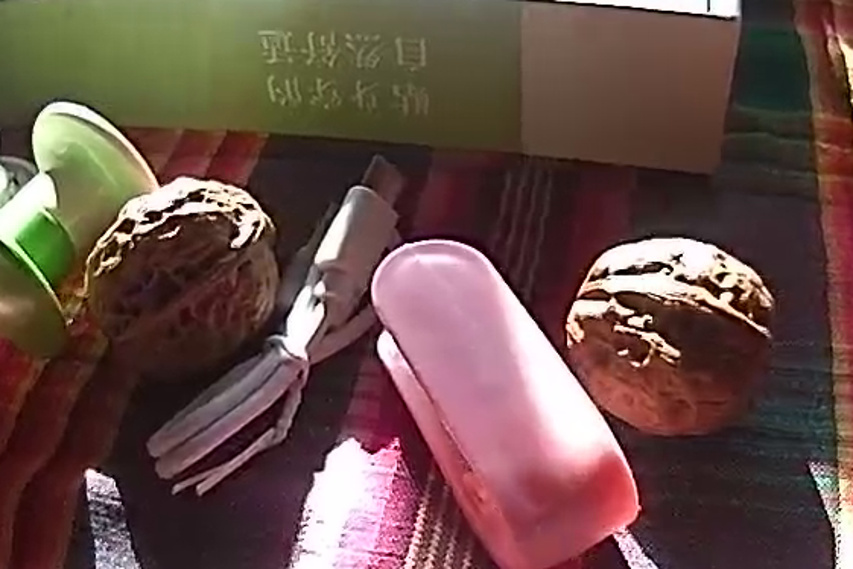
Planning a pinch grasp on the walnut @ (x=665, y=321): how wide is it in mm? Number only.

29

